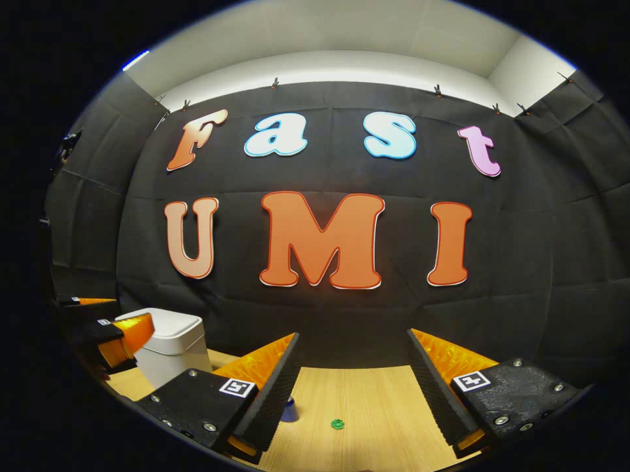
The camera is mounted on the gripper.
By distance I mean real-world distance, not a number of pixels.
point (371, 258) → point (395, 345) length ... 415 millimeters.
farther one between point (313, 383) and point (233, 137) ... Point (233, 137).
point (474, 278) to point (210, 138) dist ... 1330 millimeters.
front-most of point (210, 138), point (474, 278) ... Point (474, 278).
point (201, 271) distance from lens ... 720 millimeters.
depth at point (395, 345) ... 679 millimeters.
